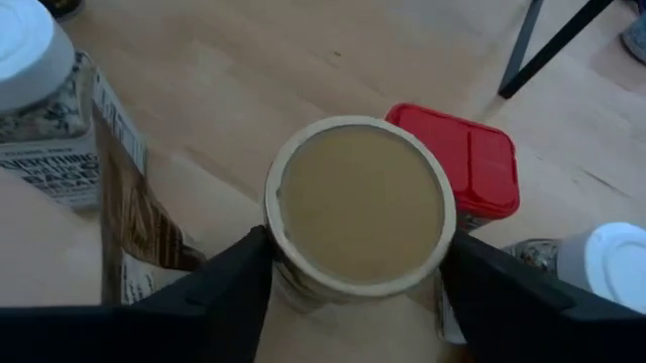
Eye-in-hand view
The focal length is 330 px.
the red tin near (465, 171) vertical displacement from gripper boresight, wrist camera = Up: 0.8 cm
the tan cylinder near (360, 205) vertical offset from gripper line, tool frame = Up: 1.6 cm
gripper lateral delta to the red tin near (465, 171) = Right: 5.2 cm
